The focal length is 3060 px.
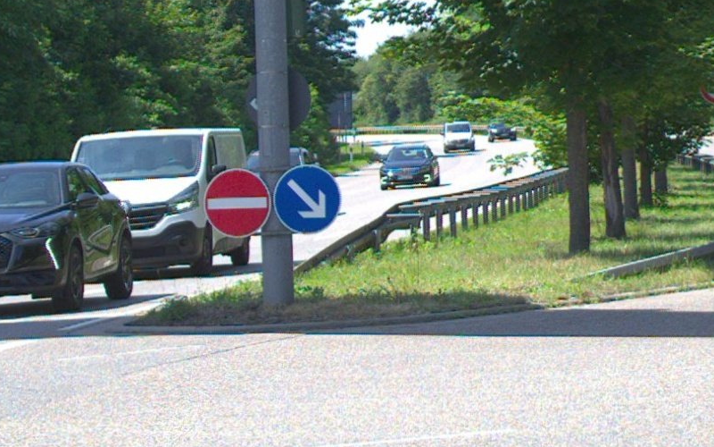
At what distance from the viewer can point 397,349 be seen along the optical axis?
22.7 metres

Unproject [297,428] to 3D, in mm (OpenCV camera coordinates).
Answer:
(-319, 1090, 16424)

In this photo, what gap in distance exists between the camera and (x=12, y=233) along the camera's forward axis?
99.3 feet

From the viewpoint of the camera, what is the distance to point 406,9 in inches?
1333

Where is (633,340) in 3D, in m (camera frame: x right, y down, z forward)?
(2.10, 0.88, 23.19)

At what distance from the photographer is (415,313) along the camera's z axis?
25763 mm

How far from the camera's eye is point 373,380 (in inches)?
774

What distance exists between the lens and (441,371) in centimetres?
2048

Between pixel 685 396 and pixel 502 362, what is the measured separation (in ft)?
10.1

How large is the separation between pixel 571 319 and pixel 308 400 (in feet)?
25.6

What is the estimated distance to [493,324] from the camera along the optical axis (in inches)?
986

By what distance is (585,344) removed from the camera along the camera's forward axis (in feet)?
74.6

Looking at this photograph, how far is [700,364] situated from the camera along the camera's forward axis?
2042 cm

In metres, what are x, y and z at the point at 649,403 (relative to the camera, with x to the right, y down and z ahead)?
(1.70, 1.03, 17.71)

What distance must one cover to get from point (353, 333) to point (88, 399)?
19.8 feet
